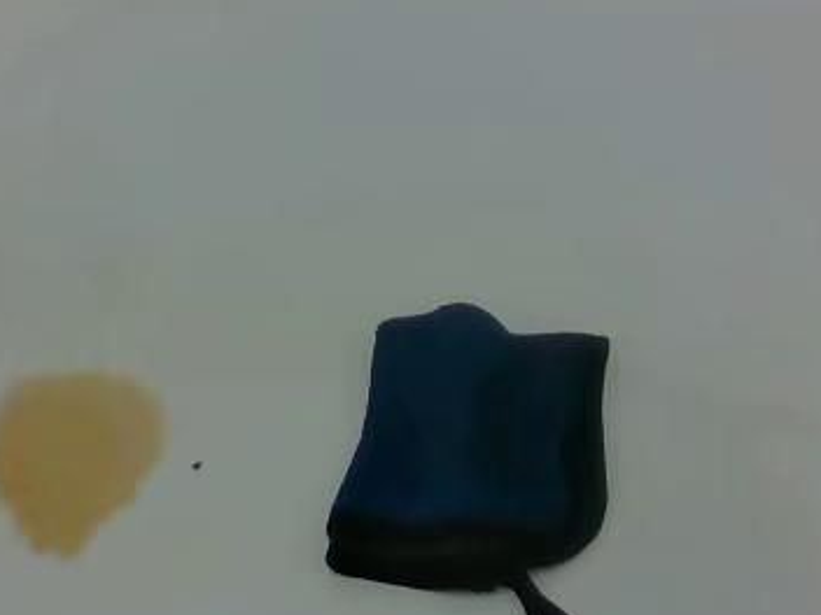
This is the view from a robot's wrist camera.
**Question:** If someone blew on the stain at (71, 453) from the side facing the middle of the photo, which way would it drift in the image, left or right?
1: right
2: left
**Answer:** 2

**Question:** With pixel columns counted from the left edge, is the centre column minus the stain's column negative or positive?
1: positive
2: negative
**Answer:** 1

